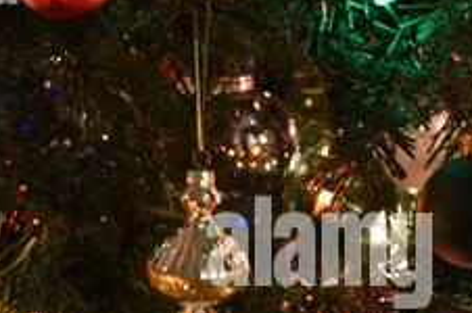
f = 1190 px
<question>Quick check: width of the gold glitter bell ornament at pixel [199, 251] (meters)? Round it.</question>
<answer>0.05 m</answer>
